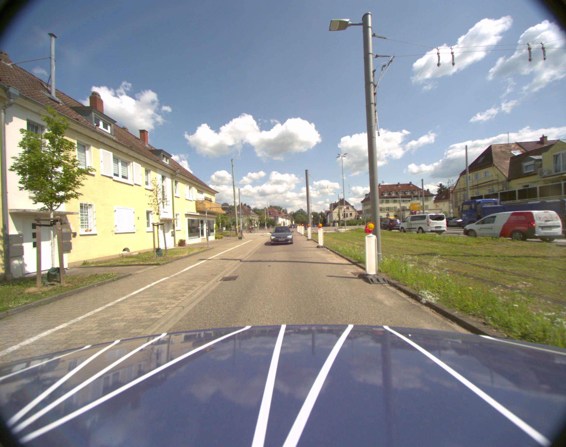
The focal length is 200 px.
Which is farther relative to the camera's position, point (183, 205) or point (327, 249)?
point (183, 205)

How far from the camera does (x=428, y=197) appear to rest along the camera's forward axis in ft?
244

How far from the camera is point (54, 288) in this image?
17.3 ft

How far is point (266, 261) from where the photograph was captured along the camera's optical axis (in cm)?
931

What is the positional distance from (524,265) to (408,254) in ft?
12.5

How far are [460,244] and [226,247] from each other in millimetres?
15735

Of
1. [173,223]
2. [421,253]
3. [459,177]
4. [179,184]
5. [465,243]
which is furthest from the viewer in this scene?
[459,177]

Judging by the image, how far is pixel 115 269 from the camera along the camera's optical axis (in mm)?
8286

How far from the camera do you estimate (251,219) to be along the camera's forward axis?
259 feet

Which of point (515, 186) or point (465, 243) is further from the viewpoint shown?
point (515, 186)

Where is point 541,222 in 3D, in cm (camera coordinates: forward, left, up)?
(1069, -1385, 15)

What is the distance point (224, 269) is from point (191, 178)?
17142mm

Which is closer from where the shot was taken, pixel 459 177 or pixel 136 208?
pixel 136 208

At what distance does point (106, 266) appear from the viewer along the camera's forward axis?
8.96 m

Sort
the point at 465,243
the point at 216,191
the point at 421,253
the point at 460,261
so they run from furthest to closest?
1. the point at 216,191
2. the point at 465,243
3. the point at 421,253
4. the point at 460,261

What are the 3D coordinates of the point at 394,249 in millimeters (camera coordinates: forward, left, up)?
(11900, -6580, -1436)

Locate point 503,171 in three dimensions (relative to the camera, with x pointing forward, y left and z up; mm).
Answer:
(28233, -31200, 7773)

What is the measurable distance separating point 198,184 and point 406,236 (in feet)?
69.6

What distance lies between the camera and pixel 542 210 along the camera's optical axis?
1344 cm

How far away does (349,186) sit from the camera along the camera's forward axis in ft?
87.6

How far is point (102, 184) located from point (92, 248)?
3244mm

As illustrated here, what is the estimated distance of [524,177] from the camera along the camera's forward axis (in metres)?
25.3

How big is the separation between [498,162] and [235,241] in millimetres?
39410
